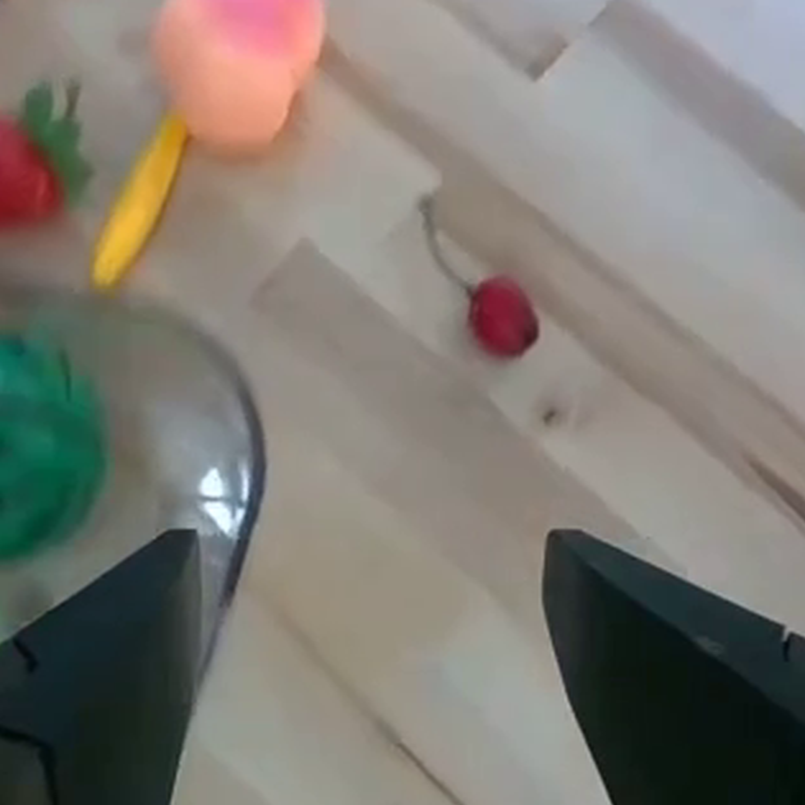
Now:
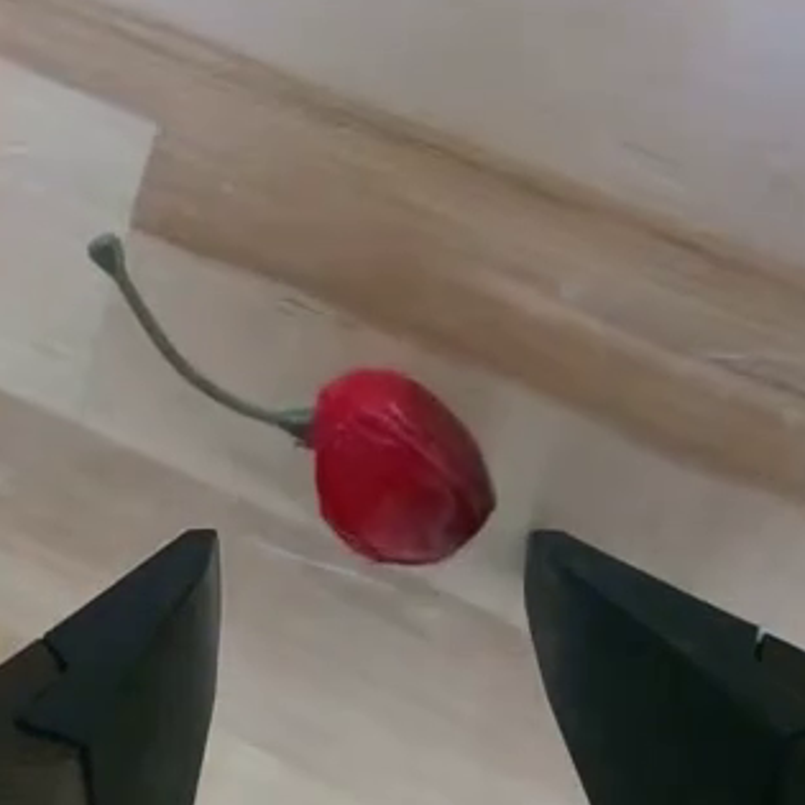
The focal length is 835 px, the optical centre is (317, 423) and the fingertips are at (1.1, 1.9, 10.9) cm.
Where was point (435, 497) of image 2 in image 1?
[522, 330]
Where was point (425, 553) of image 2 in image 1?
[516, 339]
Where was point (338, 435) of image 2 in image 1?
[489, 296]
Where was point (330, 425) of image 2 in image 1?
[486, 292]
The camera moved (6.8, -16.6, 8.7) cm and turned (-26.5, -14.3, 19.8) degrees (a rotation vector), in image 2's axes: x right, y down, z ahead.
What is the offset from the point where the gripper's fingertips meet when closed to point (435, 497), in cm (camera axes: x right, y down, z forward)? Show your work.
In image 1: (522, 330)
Lens distortion: small
With the camera's turn undone = (522, 330) rotated by (26.5, 14.3, -19.8) degrees = (695, -285)
Parallax in y = -285 − 497 = -782 px
Pixels from centre = -285 − 423 = -708 px
Depth = (focal length × move down − pixels from centre × move ahead) ÷ parallax = (835 × (-16.6) − (-708) × 8.7) ÷ (-782) = (-13861 − (-6159.6)) ÷ (-782) = -7701.4 ÷ (-782) = 9.8 cm
Right of the camera = (x − centre x) × depth ÷ focal length = (435 − 317) × 9.8 ÷ 835 = 1.4 cm
Down from the camera = (y − centre y) × depth ÷ focal length = (497 − 423) × 9.8 ÷ 835 = 0.9 cm
From the fingertips = (right, down, depth) − fingertips = (1.4, 0.9, 9.8) − (1.1, 1.9, 10.9) = (0.3, -1.0, -1.1) cm
Between the fingers? maybe
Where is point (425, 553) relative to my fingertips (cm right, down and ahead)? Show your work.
In image 1: (516, 339)
Lens distortion: small
With the camera's turn undone = (516, 339) rotated by (26.5, 14.3, -19.8) degrees = (689, -267)
Parallax in y = -267 − 553 = -820 px
Pixels from centre = -267 − 423 = -690 px
Depth = (focal length × move down − pixels from centre × move ahead) ÷ parallax = (835 × (-16.6) − (-690) × 8.7) ÷ (-820) = (-13861 − (-6003)) ÷ (-820) = -7858 ÷ (-820) = 9.6 cm
Right of the camera = (x − centre x) × depth ÷ focal length = (425 − 317) × 9.6 ÷ 835 = 1.2 cm
Down from the camera = (y − centre y) × depth ÷ focal length = (553 − 423) × 9.6 ÷ 835 = 1.5 cm
From the fingertips = (right, down, depth) − fingertips = (1.2, 1.5, 9.6) − (1.1, 1.9, 10.9) = (0.1, -0.4, -1.3) cm
Between the fingers? yes
